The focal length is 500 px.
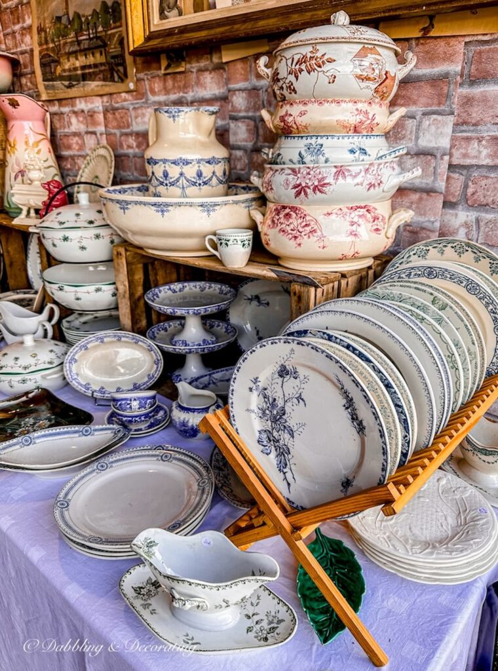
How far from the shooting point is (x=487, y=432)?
92cm

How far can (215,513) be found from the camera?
2.69ft

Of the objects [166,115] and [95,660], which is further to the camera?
[166,115]

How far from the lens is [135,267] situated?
1.23 metres

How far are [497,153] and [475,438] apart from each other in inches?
20.0

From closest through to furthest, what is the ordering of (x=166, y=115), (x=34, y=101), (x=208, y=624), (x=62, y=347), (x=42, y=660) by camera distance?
(x=208, y=624) → (x=42, y=660) → (x=166, y=115) → (x=62, y=347) → (x=34, y=101)

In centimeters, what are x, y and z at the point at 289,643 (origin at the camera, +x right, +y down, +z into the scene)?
(5, 37, 60)

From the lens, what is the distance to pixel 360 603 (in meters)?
0.64

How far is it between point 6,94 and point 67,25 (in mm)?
363

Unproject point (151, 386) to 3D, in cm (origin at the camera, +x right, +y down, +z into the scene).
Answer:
(-25, 13, 126)

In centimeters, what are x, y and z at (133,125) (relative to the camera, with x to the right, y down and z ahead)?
(-36, -65, 155)

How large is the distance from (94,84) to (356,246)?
1.24 m

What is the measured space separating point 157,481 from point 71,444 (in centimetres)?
22

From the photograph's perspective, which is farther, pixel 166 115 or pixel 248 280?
pixel 248 280

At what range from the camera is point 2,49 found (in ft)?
6.81

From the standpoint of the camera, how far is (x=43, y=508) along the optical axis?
84 cm

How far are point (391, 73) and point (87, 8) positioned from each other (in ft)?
3.96

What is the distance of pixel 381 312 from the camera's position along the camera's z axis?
71 cm

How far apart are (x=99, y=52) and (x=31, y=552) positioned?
57.6 inches

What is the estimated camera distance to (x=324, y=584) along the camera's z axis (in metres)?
0.59

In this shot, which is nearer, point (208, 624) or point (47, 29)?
point (208, 624)

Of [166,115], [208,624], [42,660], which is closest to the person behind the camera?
[208,624]

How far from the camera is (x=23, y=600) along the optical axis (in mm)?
779
